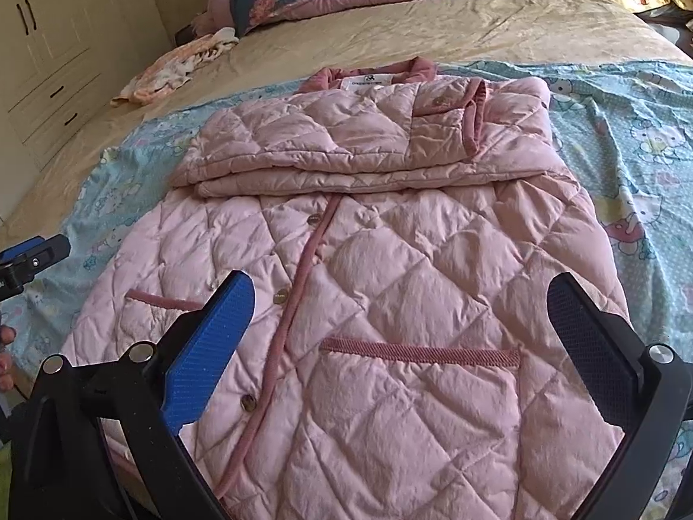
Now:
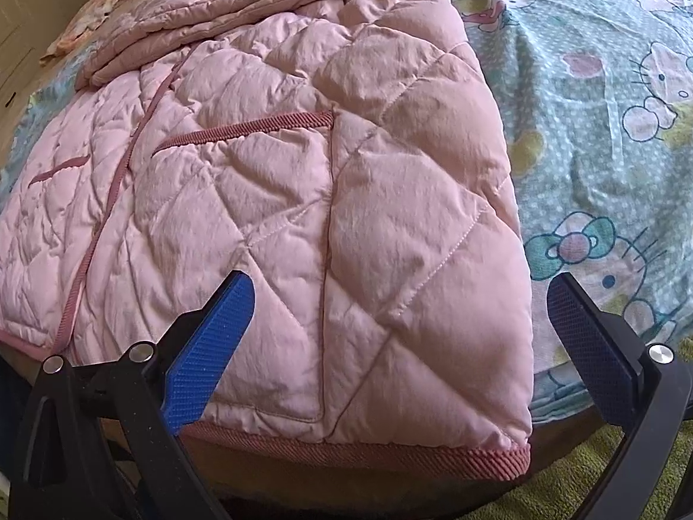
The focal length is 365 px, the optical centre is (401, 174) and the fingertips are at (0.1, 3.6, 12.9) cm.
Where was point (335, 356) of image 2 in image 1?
out of view
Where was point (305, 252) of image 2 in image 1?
[507, 474]
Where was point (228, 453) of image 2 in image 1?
out of view
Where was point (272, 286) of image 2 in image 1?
[484, 500]
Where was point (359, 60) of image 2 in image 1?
[542, 304]
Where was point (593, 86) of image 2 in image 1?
out of view
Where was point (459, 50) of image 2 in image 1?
[615, 292]
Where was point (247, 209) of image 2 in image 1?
[455, 438]
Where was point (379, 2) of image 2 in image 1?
[540, 213]
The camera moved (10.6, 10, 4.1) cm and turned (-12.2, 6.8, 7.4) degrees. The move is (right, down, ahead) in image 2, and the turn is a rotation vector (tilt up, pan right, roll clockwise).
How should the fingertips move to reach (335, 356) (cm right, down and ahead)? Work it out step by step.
Same point in image 1: out of view, so can't triangulate
Depth ≈ 12.8 cm
Right of the camera ≈ -2.6 cm
Down from the camera ≈ 7.1 cm
From the fingertips = (right, down, depth) - fingertips = (-2.6, 7.1, 12.8) - (0.1, 3.6, 12.9) = (-2.7, 3.5, -0.1) cm
Would the fingertips close on that exact spot? no
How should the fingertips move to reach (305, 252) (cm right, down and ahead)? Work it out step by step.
Same point in image 1: (507, 474)
Lens distortion: too large to triangulate
Depth ≈ 15.6 cm
Right of the camera ≈ -4.2 cm
Down from the camera ≈ 3.5 cm
From the fingertips = (right, down, depth) - fingertips = (-4.2, 3.5, 15.6) - (0.1, 3.6, 12.9) = (-4.3, -0.1, 2.7) cm
Would the fingertips close on that exact spot? no
